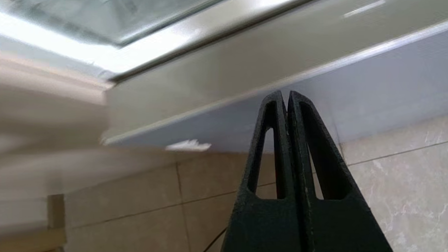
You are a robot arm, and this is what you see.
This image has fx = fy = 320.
A string stretched from pixel x=128, y=214 to pixel x=152, y=228 would measure 0.12 metres.
A string stretched from pixel x=141, y=218 to pixel x=136, y=244 would measure 0.10 metres.
A string stretched from pixel x=286, y=66 to pixel x=212, y=195 would measure 0.92 metres.
The distance between the lens and pixel x=128, y=214 is 1.27 metres.
The distance between the lens and pixel x=286, y=66 is 0.23 metres.
Relative to the camera, pixel x=212, y=195 sits at a depth of 1.10 metres.
The camera depth at pixel x=141, y=218 is 1.24 metres.
From the viewpoint of this photo, pixel x=152, y=228 is 1.21 metres away.
